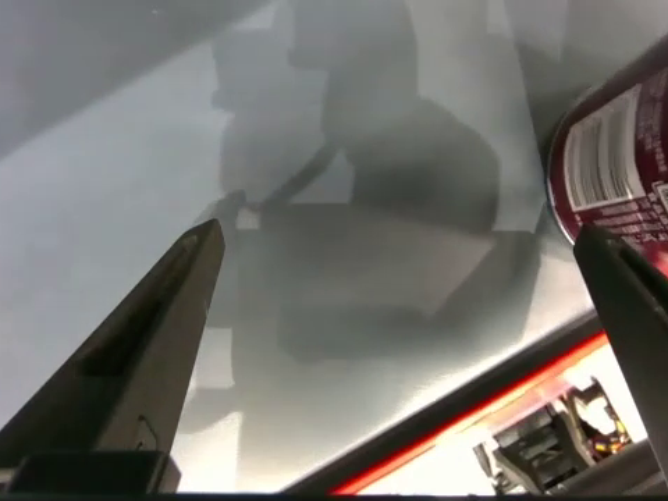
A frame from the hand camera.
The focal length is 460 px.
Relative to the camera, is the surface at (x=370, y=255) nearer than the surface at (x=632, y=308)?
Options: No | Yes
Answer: No
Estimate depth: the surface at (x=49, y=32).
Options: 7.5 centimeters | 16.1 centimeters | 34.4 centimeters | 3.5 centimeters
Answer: 16.1 centimeters
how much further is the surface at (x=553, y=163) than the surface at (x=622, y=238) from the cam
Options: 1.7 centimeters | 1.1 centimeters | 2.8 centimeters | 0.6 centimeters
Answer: 2.8 centimeters
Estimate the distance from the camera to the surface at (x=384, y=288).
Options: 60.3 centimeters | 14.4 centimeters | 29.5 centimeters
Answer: 14.4 centimeters
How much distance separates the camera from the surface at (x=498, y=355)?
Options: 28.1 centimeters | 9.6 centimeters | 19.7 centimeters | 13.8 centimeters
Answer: 13.8 centimeters
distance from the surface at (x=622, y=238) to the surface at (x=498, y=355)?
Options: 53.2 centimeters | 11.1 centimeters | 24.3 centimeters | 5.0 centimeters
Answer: 5.0 centimeters
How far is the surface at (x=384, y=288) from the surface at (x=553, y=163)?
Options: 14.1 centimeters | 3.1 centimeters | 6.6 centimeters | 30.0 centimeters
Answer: 6.6 centimeters
